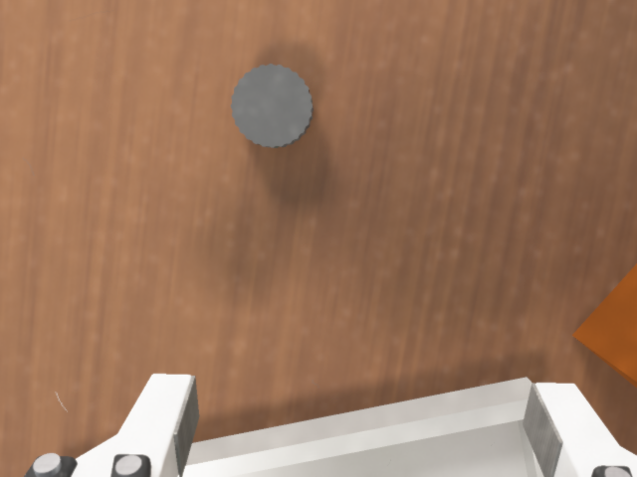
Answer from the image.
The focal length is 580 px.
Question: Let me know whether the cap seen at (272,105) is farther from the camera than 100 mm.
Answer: yes

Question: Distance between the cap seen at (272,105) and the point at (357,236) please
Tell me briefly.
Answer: The distance is about 44 mm.

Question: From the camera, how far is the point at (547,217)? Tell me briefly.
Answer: It's 164 mm away.

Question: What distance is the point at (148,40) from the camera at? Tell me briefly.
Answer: Estimated at 158 mm.

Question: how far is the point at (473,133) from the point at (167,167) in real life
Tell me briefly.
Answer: They're about 86 mm apart.

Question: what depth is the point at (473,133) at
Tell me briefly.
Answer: It's about 161 mm away.

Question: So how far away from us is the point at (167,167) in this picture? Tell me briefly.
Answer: It's 163 mm away.

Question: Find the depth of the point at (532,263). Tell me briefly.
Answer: The depth is 166 mm.

